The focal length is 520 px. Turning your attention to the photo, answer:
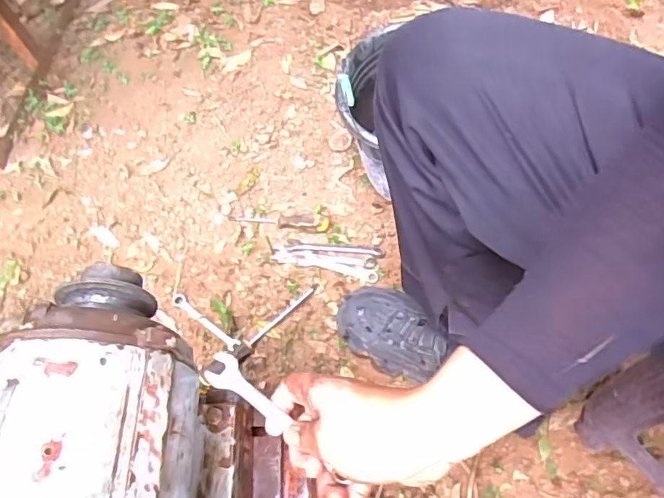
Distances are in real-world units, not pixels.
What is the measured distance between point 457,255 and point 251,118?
2.150ft

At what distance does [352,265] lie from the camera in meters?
0.881

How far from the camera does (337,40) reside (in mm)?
1138

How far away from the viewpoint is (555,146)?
1.323ft

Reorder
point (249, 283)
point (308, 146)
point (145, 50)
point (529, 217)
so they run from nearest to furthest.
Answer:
point (529, 217)
point (249, 283)
point (308, 146)
point (145, 50)

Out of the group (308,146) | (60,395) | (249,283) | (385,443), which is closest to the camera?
(60,395)

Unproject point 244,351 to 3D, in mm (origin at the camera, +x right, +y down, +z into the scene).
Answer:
(-137, 159, 818)

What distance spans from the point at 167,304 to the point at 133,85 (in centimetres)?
52.6

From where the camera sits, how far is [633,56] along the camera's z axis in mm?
411

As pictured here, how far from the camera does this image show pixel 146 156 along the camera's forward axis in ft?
3.416

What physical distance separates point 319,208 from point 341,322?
24.8cm

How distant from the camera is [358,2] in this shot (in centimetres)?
121.6

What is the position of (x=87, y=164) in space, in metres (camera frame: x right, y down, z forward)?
(-0.479, -0.166, 1.029)

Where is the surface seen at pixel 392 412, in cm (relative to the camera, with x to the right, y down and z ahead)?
(3.9, 10.6, 34.1)

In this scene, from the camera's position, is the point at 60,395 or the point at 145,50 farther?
the point at 145,50

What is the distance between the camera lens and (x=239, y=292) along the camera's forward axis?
885 mm

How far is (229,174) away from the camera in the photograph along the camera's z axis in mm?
1003

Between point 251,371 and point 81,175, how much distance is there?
53.3 cm

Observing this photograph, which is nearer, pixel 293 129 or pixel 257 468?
pixel 257 468

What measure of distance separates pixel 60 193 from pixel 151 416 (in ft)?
2.732

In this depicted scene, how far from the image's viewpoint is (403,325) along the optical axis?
750mm

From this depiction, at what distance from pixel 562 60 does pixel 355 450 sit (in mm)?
327
